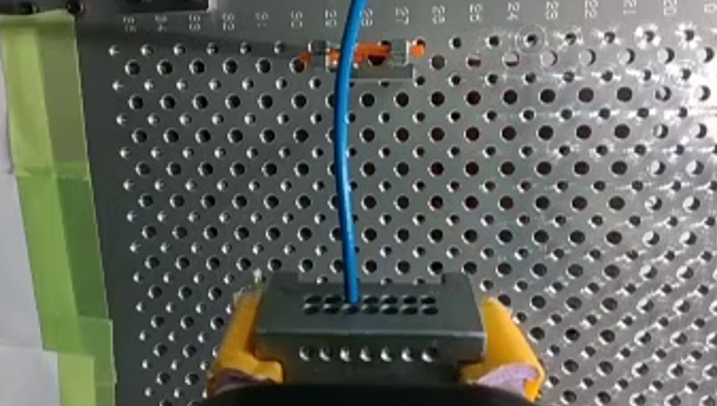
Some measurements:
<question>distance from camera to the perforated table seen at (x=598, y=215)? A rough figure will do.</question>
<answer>Looks like 14 inches.</answer>
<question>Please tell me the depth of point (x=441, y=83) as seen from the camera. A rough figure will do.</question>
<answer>Maybe 14 inches.</answer>
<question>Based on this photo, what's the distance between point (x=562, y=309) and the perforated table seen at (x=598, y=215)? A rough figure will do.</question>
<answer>It comes to 2 inches.</answer>
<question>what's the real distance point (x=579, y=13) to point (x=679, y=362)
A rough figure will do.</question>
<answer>About 8 inches apart.</answer>
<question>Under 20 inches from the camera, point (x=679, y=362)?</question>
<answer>Yes</answer>
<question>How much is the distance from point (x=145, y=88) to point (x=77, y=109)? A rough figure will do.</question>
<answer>Around 2 inches, point to point.</answer>
